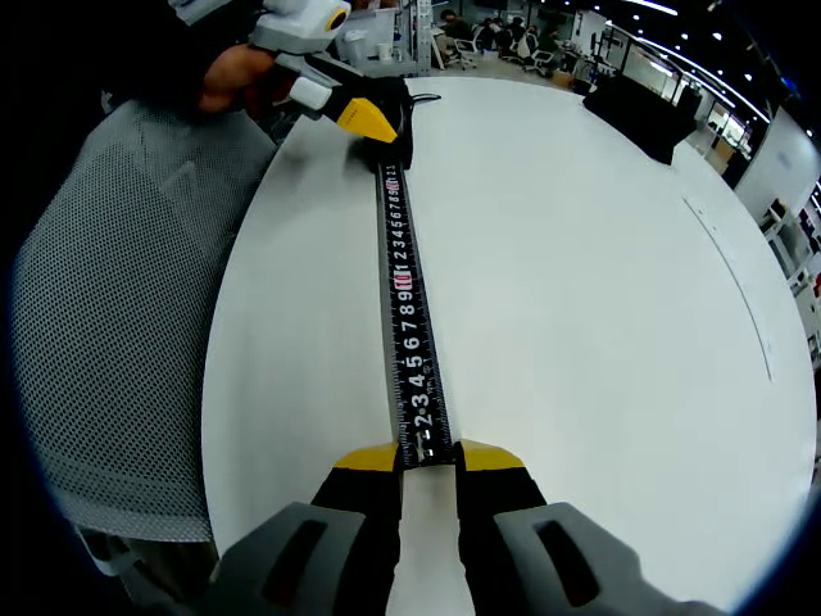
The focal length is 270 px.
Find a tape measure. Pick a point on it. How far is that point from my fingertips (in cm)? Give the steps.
Where the fingertips would meet: at (428, 439), depth ≈ 12.5 cm
Tape measure: at (417, 398), depth ≈ 12.2 cm
Forward = object depth - fingertip depth = 12.2 - 12.5 = -0.3 cm
Right of the fingertips ≈ -0.5 cm
Down from the fingertips ≈ -2.3 cm
Total distance = sqrt(forward^2 + right^2 + down^2) = sqrt((-0.3)^2 + (-0.5)^2 + (-2.3)^2) = 2.4 cm
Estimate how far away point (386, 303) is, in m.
0.154
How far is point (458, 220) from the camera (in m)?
0.195
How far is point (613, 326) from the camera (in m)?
0.151
